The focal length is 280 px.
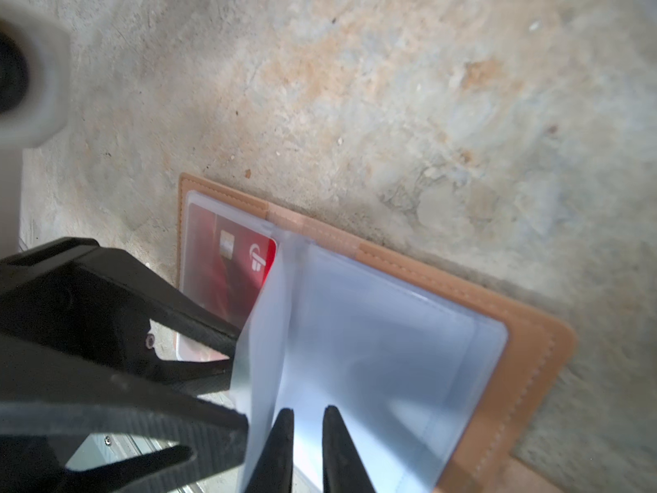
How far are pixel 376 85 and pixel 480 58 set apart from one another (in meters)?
0.028

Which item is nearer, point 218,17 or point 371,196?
point 371,196

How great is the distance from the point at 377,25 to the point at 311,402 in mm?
131

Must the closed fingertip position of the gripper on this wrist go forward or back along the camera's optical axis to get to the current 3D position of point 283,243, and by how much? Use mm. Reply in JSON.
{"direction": "forward", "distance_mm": 25}

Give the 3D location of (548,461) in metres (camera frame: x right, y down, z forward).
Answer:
(0.060, 0.055, 0.078)

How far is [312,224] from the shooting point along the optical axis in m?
0.108

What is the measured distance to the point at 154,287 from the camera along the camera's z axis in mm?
116

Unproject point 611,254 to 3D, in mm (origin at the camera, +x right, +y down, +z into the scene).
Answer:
(63, 2, 69)

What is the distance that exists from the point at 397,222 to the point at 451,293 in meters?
0.026

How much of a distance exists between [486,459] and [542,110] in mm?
92

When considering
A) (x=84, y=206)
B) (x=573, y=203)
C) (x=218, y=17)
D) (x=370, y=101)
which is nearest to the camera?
(x=573, y=203)

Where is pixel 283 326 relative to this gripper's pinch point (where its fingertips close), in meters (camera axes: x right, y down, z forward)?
(-0.010, -0.024, 0.026)

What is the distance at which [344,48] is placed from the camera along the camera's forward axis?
9.5 centimetres

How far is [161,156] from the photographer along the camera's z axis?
0.516ft

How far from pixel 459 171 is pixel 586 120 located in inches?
1.00

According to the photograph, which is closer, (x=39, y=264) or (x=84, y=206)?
(x=39, y=264)

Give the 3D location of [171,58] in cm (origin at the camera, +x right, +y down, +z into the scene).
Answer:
(-8.2, -9.0, 14.2)

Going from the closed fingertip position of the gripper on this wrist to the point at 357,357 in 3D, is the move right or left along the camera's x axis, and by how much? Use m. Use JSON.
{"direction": "right", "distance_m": 0.020}

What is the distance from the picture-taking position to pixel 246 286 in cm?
13.2

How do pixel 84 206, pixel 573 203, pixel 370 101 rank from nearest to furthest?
pixel 573 203
pixel 370 101
pixel 84 206

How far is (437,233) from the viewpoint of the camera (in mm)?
87

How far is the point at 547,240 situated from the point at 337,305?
0.064 metres

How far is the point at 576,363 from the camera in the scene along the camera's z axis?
7.3 centimetres

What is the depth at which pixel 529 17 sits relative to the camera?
2.84 inches

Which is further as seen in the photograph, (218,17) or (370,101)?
(218,17)

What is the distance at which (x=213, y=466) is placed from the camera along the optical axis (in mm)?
75

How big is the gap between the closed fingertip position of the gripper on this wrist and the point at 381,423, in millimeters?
32
